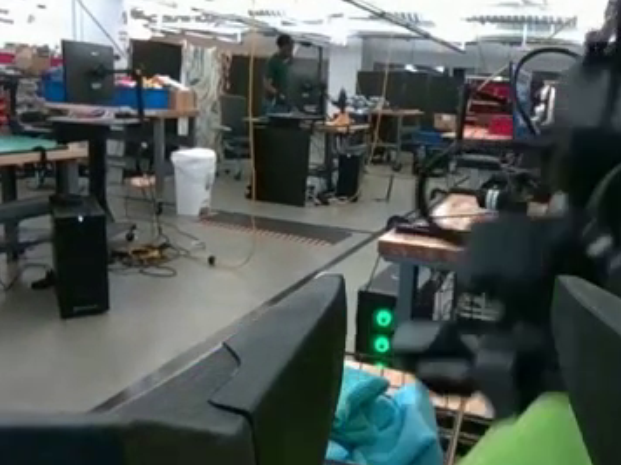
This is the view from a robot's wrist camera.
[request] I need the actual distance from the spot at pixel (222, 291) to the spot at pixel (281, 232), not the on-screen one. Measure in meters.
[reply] ~1.451 m
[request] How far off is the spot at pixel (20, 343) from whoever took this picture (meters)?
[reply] ~3.103 m
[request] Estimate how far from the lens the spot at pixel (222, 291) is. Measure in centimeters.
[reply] ~384.0 cm
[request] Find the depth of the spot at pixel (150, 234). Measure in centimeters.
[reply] ~489.1 cm
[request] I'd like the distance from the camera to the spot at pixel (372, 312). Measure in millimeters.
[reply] ~2388 mm
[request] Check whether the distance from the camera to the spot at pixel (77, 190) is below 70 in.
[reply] no
